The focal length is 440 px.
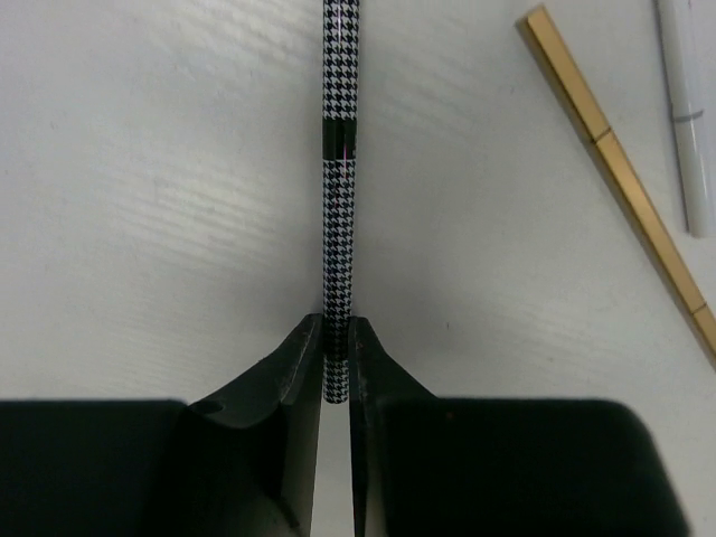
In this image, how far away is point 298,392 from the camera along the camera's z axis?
8.6 centimetres

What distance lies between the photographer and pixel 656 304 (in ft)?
0.496

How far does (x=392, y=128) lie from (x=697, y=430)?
0.563 ft

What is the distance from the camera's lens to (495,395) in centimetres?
16.2

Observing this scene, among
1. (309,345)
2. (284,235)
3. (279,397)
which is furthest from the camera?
(284,235)

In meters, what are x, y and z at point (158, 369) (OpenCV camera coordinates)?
(-0.068, 0.033, 0.152)

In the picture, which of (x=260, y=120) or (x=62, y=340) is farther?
(x=62, y=340)

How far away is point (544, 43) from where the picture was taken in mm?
115

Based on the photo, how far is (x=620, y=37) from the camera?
119mm

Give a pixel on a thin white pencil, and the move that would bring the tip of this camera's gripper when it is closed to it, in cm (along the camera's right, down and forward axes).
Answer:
(684, 112), offset (10.3, -6.5, -2.2)

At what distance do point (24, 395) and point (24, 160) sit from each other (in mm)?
84

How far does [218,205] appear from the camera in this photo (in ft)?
0.431

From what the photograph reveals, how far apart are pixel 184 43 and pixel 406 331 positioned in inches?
4.28

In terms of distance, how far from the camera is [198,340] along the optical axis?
14.8cm

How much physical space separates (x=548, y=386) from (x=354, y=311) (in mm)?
80

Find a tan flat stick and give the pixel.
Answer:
(618,182)

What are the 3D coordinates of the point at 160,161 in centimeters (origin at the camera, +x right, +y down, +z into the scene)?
(-5.6, -3.3, 12.6)

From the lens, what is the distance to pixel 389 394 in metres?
0.082

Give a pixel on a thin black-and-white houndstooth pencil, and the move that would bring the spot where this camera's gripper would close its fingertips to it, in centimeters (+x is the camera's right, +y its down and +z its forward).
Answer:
(338,168), offset (0.1, -4.7, -2.6)

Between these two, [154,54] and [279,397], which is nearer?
[279,397]
